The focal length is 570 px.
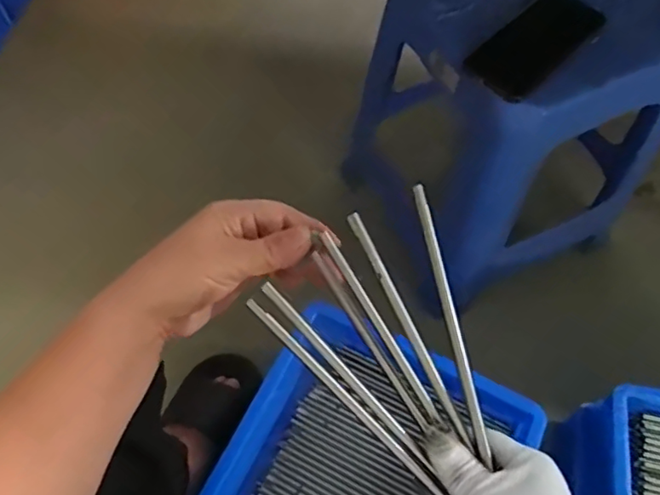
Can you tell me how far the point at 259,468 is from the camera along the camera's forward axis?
719 mm

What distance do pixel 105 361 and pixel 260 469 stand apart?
0.434 m

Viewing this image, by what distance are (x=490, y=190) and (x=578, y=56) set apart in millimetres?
169

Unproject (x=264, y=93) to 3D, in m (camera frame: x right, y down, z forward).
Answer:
(-0.179, -0.420, 1.553)

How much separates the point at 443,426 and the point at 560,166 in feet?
2.579

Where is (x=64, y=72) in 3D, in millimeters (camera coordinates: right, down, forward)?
(-656, -432, 1395)

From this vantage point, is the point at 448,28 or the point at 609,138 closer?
the point at 448,28

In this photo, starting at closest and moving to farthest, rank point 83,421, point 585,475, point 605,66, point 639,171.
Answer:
1. point 83,421
2. point 605,66
3. point 585,475
4. point 639,171

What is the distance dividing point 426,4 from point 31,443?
599 millimetres

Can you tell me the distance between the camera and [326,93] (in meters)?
1.562

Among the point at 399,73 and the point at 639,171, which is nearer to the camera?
the point at 639,171

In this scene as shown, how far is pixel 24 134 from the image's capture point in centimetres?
140.1

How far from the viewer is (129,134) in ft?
4.991

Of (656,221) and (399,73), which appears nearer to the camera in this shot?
(399,73)

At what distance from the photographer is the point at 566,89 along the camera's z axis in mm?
587

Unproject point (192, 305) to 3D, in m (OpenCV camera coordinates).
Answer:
(-0.086, 0.036, 0.354)

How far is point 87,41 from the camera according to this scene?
138.4 centimetres

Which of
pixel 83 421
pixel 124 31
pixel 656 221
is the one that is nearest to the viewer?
pixel 83 421

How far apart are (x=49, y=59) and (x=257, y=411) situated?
3.678 ft

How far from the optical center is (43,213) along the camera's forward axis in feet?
4.769

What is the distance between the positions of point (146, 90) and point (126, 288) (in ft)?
4.195

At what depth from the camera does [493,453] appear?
34.2 centimetres

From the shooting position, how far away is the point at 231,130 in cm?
158.8
